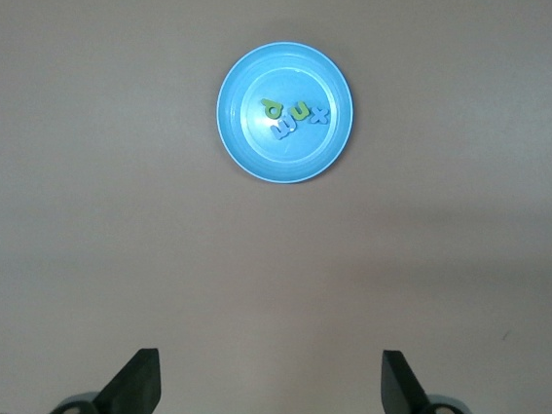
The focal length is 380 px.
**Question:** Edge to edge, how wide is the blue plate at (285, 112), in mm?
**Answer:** 199 millimeters or so.

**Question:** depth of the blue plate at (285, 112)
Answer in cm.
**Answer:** Close to 56.7 centimeters.

